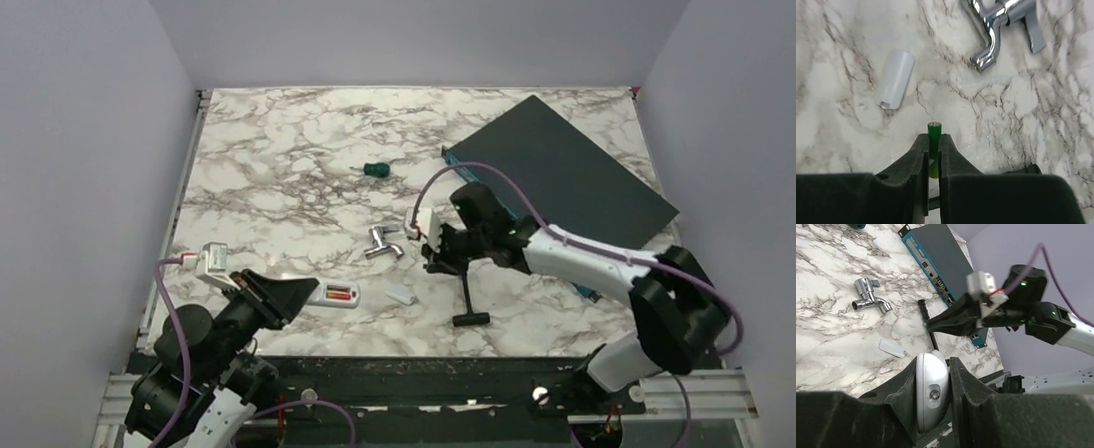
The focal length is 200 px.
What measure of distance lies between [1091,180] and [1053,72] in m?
0.131

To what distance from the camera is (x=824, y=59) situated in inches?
8.05

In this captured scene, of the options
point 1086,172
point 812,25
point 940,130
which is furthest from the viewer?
point 1086,172

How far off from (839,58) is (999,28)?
0.166 meters

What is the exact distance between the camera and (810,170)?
21.0 centimetres

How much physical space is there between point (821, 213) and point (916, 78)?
187 mm

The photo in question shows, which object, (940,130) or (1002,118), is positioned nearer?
(940,130)

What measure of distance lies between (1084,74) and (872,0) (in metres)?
0.240

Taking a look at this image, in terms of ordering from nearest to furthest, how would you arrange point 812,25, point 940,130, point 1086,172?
point 940,130 → point 812,25 → point 1086,172

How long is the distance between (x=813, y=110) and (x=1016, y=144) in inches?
8.64

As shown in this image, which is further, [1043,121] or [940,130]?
[1043,121]

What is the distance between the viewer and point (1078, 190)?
0.224m

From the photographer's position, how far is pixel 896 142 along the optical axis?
21.2cm

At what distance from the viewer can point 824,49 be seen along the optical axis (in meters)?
0.204

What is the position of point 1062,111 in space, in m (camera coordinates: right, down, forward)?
(0.130, 0.000, 0.218)

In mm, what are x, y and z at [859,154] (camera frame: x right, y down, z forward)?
(-92, 45, 211)

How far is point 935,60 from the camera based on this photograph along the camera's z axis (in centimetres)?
20.9

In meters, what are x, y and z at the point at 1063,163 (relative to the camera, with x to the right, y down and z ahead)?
(0.134, 0.057, 0.222)

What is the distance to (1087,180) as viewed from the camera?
0.224m

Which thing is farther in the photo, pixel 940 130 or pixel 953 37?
pixel 953 37

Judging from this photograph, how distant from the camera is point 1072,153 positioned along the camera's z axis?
0.726ft

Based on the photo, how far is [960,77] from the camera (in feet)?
0.694
